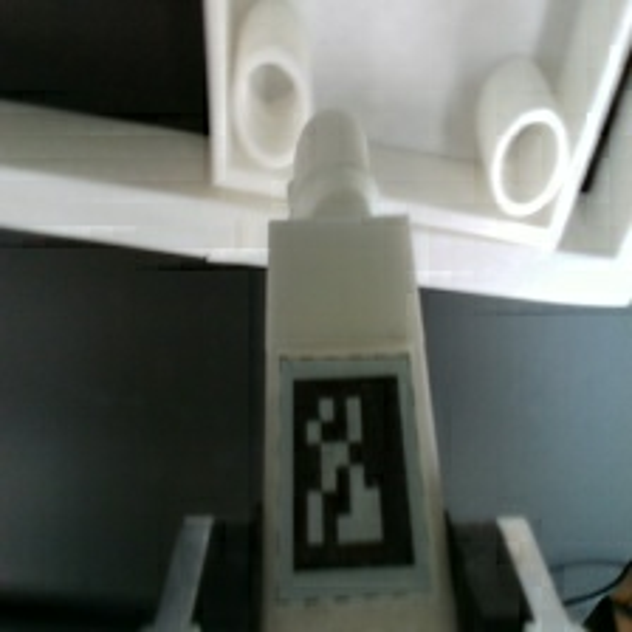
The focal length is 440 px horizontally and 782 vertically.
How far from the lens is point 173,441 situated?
1.092 feet

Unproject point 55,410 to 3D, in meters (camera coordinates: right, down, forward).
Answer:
(-0.186, 0.039, 0.313)

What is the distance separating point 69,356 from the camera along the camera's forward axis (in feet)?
0.956

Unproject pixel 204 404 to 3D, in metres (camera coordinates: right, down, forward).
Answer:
(-0.082, 0.038, 0.316)

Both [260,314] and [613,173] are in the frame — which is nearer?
[613,173]

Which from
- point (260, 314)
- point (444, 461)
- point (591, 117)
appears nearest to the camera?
point (591, 117)

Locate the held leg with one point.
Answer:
[345, 396]

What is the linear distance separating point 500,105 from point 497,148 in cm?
1.1

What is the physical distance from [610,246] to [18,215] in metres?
0.281

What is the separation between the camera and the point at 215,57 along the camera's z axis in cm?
18.4

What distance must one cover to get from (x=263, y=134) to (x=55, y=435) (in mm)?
231

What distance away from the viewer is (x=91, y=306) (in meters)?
0.274

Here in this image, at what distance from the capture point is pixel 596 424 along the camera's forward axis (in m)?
0.331

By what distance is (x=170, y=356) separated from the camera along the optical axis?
0.966ft

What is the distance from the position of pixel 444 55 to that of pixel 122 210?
151 millimetres

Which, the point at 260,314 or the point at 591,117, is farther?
the point at 260,314

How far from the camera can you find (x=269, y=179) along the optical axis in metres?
0.202

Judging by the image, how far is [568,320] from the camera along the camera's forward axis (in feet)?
0.935
